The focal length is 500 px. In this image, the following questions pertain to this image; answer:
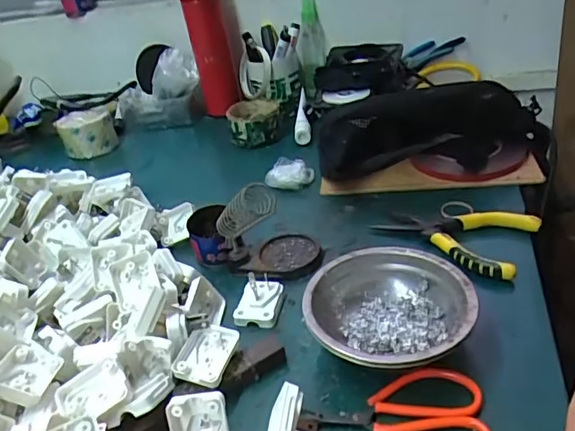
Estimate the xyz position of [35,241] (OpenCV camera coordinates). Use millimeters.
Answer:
(-274, 29, 548)

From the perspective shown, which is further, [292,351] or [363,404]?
[292,351]

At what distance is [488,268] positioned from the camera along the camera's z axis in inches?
17.18

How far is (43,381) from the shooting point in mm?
378

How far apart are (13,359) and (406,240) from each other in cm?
35.6

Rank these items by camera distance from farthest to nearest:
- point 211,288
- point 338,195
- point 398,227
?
1. point 338,195
2. point 398,227
3. point 211,288

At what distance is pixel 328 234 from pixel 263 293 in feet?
0.365

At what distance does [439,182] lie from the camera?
565 millimetres

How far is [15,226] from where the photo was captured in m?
0.557

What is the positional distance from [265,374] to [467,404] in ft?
0.486

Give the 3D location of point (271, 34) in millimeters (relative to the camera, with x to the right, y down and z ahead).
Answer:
(-26, -294, 818)

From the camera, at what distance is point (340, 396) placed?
0.372 metres

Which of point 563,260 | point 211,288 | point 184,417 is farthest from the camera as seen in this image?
point 563,260

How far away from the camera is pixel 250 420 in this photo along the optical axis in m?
0.372

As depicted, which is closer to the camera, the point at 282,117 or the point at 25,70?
the point at 282,117

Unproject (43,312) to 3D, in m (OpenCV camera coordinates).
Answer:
(-0.225, 0.089, 0.463)

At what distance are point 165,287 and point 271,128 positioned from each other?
1.134 feet

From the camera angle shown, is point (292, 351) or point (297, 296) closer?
point (292, 351)

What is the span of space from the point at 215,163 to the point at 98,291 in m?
0.436

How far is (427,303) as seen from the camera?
0.417m

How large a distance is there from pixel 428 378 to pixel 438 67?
441mm

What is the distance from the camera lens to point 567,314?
84.5 centimetres

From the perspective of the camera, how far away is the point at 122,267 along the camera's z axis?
0.449m
